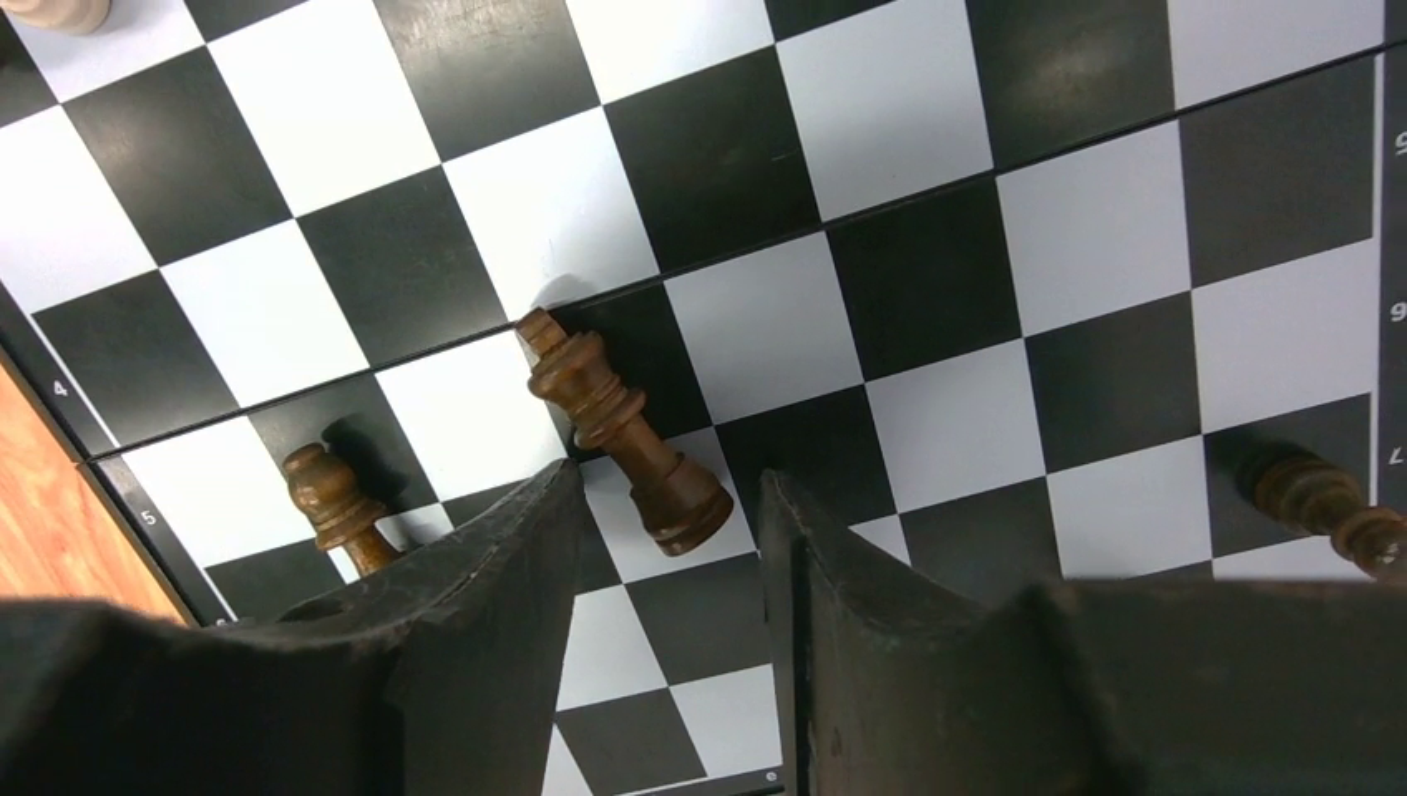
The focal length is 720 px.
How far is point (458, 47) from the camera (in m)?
0.123
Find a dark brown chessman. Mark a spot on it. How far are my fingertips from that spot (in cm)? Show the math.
Where the fingertips would meet: pixel (667, 480), depth ≈ 14.9 cm
Dark brown chessman: pixel (681, 498), depth ≈ 13.9 cm
Ahead = object depth - fingertip depth = 13.9 - 14.9 = -1.0 cm
Right of the fingertips ≈ 0.3 cm
Down from the fingertips ≈ 0.2 cm
Total distance = √(ahead² + right² + down²) = √((-1.0)² + 0.3² + 0.2²) = 1.1 cm
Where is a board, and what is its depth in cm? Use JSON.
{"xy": [969, 247], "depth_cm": 13.2}
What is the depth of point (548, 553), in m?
0.111
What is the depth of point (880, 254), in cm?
13.3
